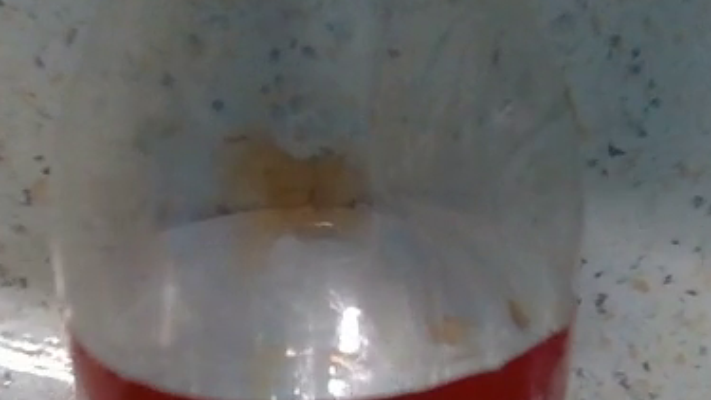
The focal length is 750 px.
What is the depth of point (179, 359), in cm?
7.1
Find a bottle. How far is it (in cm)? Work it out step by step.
Position in the image: (306, 162)
Edge pixels: (61, 271), (573, 271)
Apparent size = 573 - 61 = 512 px
Real size ≈ 8.9 cm
Depth = focal length · real size / apparent size = 750 · 8.9 / 512 = 13.0 cm
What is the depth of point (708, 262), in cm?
13.1
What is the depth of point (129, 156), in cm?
11.8
